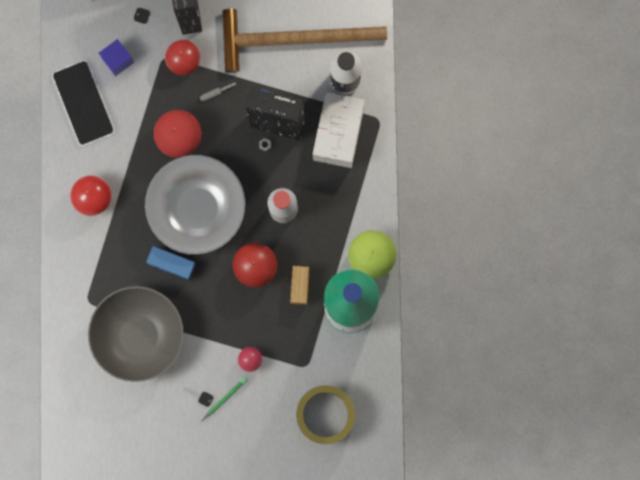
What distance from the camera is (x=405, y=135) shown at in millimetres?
3952

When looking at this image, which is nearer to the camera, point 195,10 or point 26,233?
point 195,10

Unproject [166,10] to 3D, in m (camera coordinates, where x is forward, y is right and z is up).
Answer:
(3.027, -0.272, 0.406)

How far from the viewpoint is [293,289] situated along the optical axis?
115.25 inches

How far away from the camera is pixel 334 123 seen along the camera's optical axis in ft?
9.638

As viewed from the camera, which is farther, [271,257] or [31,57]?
[31,57]

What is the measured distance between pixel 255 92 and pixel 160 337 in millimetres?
464

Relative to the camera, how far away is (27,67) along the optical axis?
13.049 ft

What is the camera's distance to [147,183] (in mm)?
2989

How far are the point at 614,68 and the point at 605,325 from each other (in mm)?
598

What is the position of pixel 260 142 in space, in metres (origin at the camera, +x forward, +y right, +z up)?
(2.986, -0.104, 0.170)

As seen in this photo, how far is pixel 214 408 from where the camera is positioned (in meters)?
2.933

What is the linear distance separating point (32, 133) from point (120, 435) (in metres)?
1.219

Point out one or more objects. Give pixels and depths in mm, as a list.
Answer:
- box [338, 130]: 2936 mm
- block [299, 285]: 2928 mm

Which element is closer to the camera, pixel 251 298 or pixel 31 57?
pixel 251 298

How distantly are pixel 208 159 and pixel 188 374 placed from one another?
372 millimetres

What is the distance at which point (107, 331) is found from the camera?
294.6cm

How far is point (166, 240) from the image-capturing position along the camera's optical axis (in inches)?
115.59
